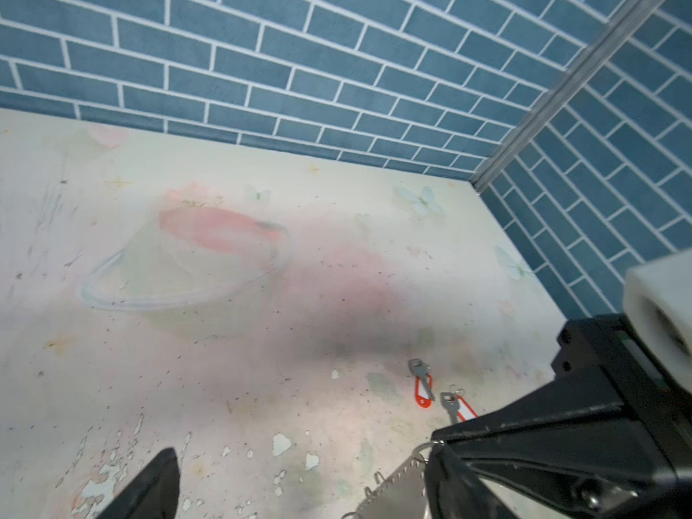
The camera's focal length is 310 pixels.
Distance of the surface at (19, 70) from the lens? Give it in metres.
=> 0.374 m.
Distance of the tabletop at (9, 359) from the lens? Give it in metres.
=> 0.233 m.
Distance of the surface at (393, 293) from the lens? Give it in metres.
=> 0.502 m.
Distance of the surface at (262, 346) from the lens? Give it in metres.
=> 0.352 m.
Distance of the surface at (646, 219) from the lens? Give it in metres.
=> 0.654 m.
